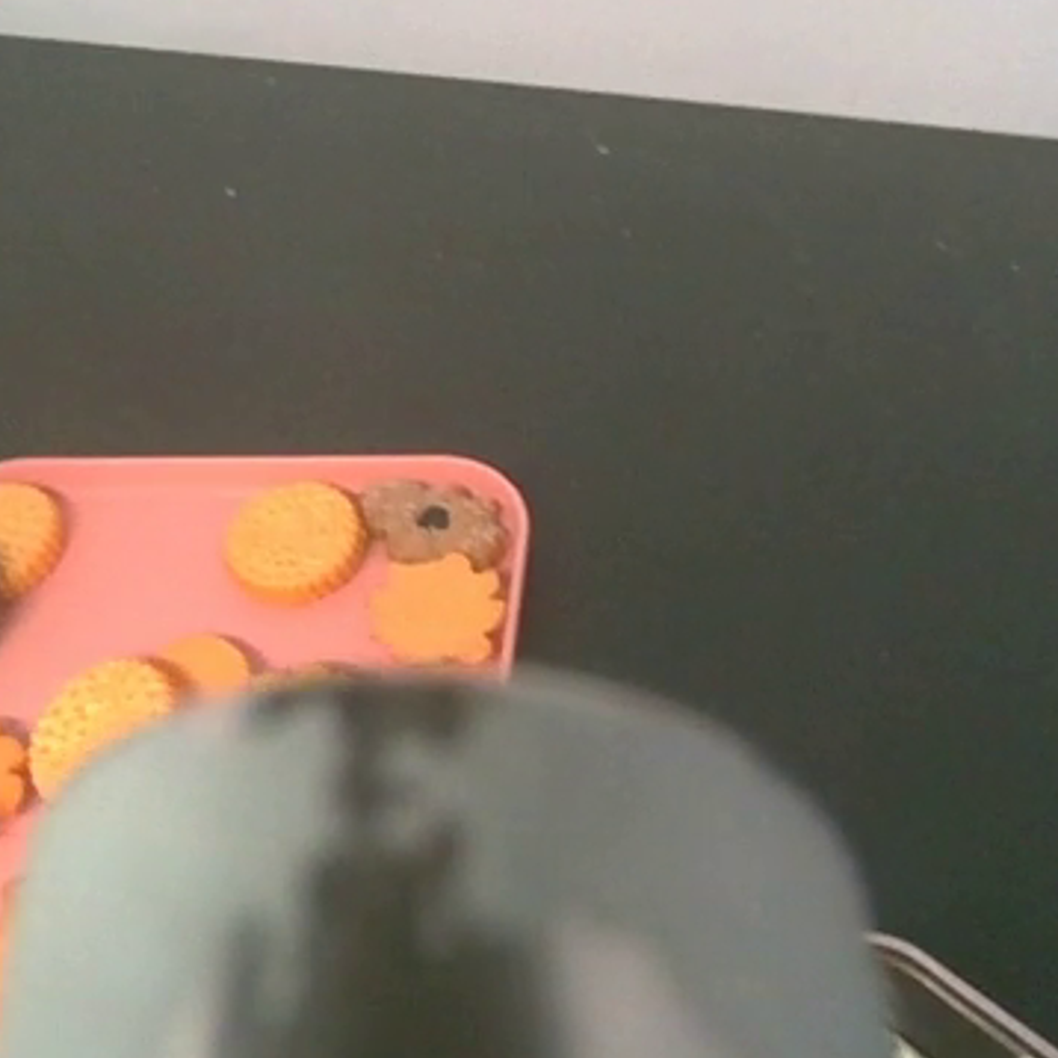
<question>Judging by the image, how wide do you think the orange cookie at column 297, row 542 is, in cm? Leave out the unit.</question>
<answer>4.6</answer>
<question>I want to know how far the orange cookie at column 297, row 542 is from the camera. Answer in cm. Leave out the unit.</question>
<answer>42.2</answer>
